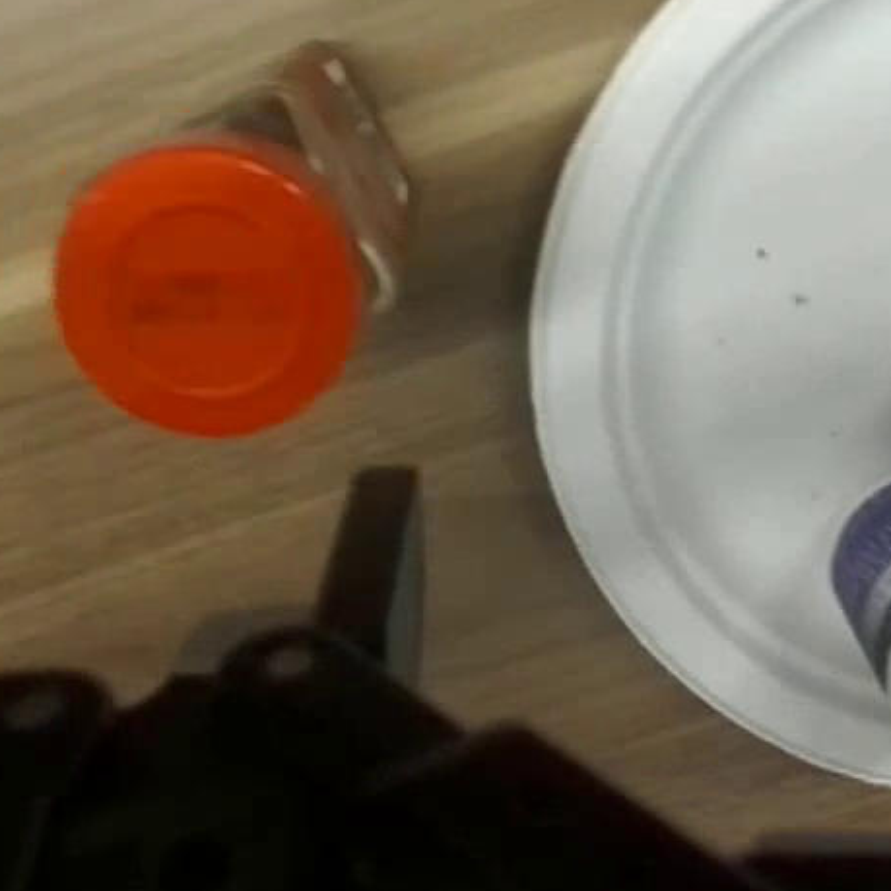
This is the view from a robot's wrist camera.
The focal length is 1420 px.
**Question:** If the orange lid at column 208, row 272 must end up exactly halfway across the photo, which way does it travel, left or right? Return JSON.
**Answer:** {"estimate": "right"}

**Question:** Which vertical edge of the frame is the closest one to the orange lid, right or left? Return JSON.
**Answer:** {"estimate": "left"}

